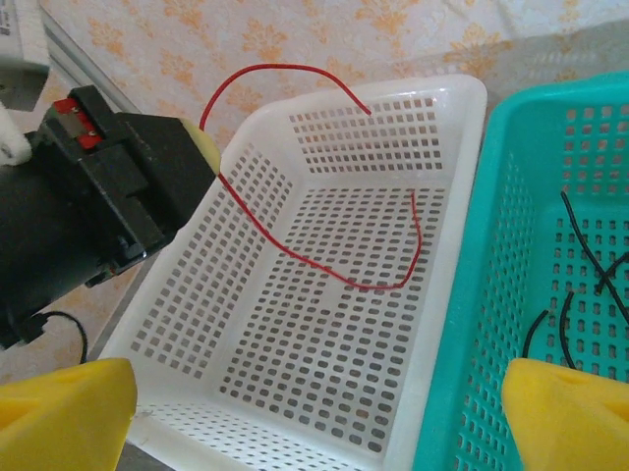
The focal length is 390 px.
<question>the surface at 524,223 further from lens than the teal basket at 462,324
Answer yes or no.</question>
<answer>Yes</answer>
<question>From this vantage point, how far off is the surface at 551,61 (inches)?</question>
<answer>The depth of the surface at 551,61 is 13.4 in.</answer>
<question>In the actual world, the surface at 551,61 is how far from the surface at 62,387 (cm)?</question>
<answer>A straight line from the surface at 551,61 to the surface at 62,387 would be 41.4 cm long.</answer>
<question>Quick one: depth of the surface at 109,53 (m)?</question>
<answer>Relative to the camera, the surface at 109,53 sits at a depth of 0.513 m.</answer>
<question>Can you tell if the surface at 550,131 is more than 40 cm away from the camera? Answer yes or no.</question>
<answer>No</answer>
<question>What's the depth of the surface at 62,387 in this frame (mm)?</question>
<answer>The camera sees the surface at 62,387 at a depth of 74 mm.</answer>
